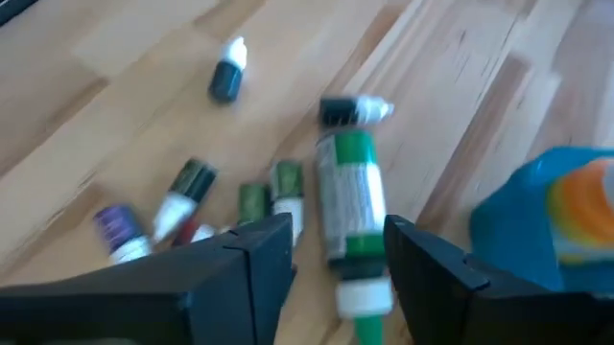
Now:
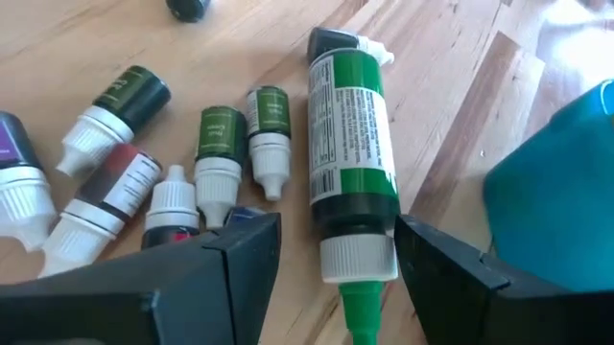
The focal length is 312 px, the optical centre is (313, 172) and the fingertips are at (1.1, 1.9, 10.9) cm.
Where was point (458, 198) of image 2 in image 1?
[449, 228]
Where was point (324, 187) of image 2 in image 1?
[334, 247]
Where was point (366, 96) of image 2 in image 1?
[362, 169]
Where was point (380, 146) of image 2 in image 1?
[373, 210]
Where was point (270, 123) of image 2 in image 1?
[287, 190]
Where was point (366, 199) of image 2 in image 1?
[365, 255]
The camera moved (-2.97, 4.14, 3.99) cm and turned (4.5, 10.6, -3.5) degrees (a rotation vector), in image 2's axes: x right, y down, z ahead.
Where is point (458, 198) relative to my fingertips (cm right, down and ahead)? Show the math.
Same point in image 1: (449, 228)
Lens distortion: small
With the camera's turn undone = (449, 228) rotated by (-4.5, -10.6, 3.5) degrees = (382, 256)
Shift in x = 382 - 458 = -76 px
Pixels from centre = 382 - 313 = 69 px
Depth = (focal length * move right - pixels from centre * move ahead) / shift = (312 * (-2.97) - 69 * 3.99) / (-76) = (-926.64 - 275.31) / (-76) = -1201.95 / (-76) = 15.8 cm
Right of the camera = (x - centre x) * depth / focal length = (458 - 313) * 15.8 / 312 = 7.3 cm
Down from the camera = (y - centre y) * depth / focal length = (198 - 172) * 15.8 / 312 = 1.3 cm
Offset = (right, down, depth) - fingertips = (7.3, 1.3, 15.8) - (1.1, 1.9, 10.9) = (6.2, -0.6, 4.9) cm
Between the fingers? no
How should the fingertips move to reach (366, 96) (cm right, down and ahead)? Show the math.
Same point in image 1: (362, 169)
Lens distortion: small
With the camera's turn undone = (362, 169) rotated by (-4.5, -10.6, 3.5) degrees = (303, 195)
Shift in y = 195 - 96 = 99 px
Pixels from centre = 195 - 172 = 23 px
Depth = (focal length * move down - pixels from centre * move ahead) / shift = (312 * 4.14 - 23 * 3.99) / 99 = (1291.68 - 91.77) / 99 = 1199.91 / 99 = 12.1 cm
Right of the camera = (x - centre x) * depth / focal length = (366 - 313) * 12.1 / 312 = 2.1 cm
Down from the camera = (y - centre y) * depth / focal length = (96 - 172) * 12.1 / 312 = -2.9 cm
Offset = (right, down, depth) - fingertips = (2.1, -2.9, 12.1) - (1.1, 1.9, 10.9) = (1.0, -4.8, 1.2) cm
Between the fingers? no
